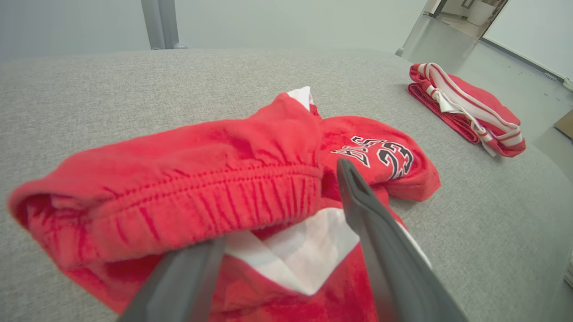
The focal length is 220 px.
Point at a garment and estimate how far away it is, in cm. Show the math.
Position in the image: (470, 110)
Endpoints: (413, 65), (523, 151)
Size in pixels = sqrt((523 - 413)**2 + (151 - 65)**2) = 140 px
Actual size ~ 17.8 cm
Distance = focal length * actual size / size in pixels = 220 * 17.8 / 140 = 28.0 cm
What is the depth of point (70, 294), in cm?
9.8
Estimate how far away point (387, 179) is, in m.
0.14
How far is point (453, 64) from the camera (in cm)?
192.2
